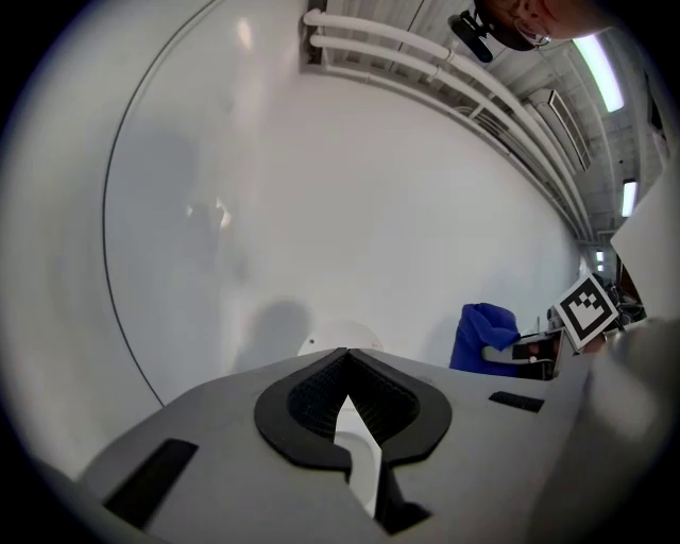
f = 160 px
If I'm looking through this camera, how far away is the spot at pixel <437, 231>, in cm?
97.4 centimetres.

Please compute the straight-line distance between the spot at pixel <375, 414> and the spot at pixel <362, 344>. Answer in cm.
59.1 centimetres.

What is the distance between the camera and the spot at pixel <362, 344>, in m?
0.620 metres.

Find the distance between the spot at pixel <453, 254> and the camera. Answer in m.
1.007 metres.

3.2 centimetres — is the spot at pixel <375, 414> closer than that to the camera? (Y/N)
N.

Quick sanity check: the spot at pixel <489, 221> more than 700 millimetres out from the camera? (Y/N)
Y.

